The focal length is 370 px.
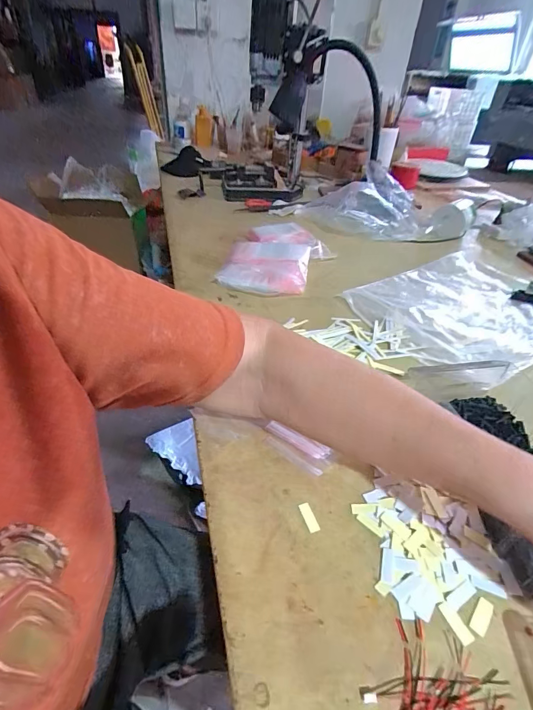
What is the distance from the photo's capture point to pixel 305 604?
29.2 cm

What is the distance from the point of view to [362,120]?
5.116 ft

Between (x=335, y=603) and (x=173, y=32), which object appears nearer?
(x=335, y=603)

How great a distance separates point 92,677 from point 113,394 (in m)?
0.267

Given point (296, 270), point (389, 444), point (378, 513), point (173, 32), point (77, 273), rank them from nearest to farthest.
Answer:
1. point (77, 273)
2. point (389, 444)
3. point (378, 513)
4. point (296, 270)
5. point (173, 32)

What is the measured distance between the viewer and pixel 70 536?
0.837 feet

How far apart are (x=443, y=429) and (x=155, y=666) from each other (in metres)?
0.475

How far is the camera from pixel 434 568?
0.313 meters

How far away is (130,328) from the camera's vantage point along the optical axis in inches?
9.22

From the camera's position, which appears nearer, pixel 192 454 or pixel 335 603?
pixel 335 603

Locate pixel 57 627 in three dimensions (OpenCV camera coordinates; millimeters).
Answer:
(-146, 191, 259)

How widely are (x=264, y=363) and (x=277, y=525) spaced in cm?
15.6

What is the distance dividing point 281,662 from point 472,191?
4.758 ft

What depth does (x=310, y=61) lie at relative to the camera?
94.5cm

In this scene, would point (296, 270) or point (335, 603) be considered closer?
point (335, 603)

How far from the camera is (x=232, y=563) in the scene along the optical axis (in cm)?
31.2

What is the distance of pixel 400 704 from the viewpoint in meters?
0.247

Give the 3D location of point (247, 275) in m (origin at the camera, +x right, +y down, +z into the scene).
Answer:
(-0.034, -0.145, 0.672)

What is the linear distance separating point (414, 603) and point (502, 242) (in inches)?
38.10

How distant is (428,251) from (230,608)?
88.9 cm

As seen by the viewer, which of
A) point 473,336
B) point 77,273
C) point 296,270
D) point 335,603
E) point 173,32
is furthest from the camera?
point 173,32

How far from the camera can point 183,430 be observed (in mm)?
1267

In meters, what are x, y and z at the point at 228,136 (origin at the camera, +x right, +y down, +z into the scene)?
(-0.164, -0.939, 1.585)
